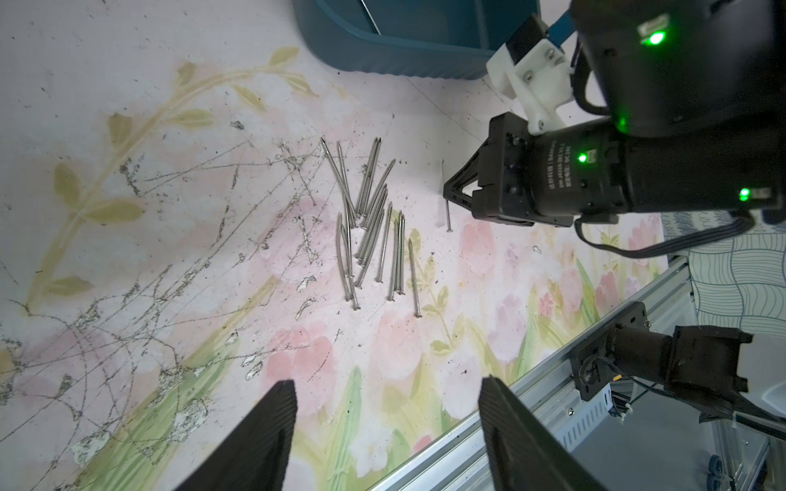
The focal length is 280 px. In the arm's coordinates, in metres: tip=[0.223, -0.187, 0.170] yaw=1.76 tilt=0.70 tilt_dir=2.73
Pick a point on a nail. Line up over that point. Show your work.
Nail: at (418, 314)
Spot straight below the gripper: (309, 318)
Offset right in the image ≈ 0.108 m
Offset up in the image ≈ -0.005 m
Image right, in the arm's axes = (cos(yaw), sin(yaw)) = (cos(1.76), sin(1.76)) = (-0.188, 0.982)
Image up, in the arm's axes = (-sin(yaw), cos(yaw)) = (-0.982, -0.188)
Move = offset right × image right + offset up × image up = 0.108 × (-0.188, 0.982) + (-0.005) × (-0.982, -0.188) = (-0.015, 0.107) m
New position = tip + move = (0.223, -0.187) + (-0.015, 0.107) = (0.208, -0.080) m
Length of the move = √((-0.015)² + 0.107²) = 0.108 m
Lined up already (within 0.02 m)? 0.108 ≥ 0.02, so no
